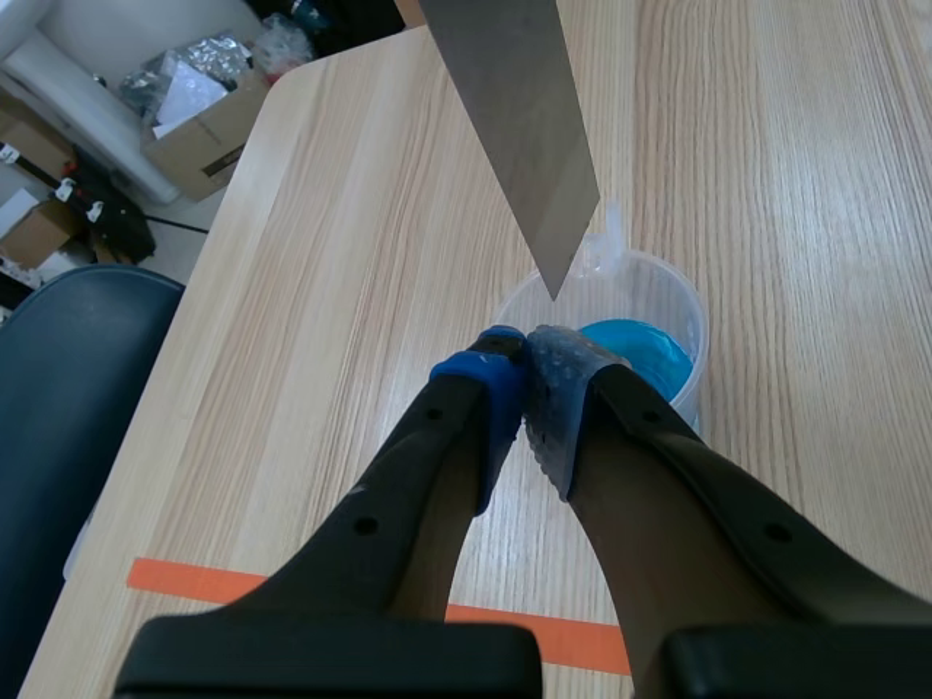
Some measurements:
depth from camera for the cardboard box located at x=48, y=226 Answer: 177.9 cm
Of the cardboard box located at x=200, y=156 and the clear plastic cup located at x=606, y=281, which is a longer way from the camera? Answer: The cardboard box
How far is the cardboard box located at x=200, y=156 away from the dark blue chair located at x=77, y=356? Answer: 168.3 cm
